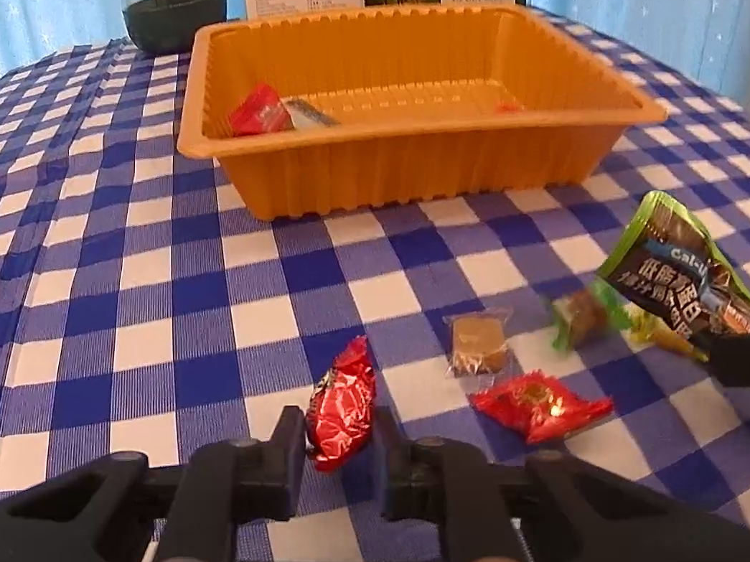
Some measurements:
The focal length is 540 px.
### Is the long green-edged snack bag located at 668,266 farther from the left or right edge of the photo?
left

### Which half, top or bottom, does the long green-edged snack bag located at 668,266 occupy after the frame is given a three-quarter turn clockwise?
top

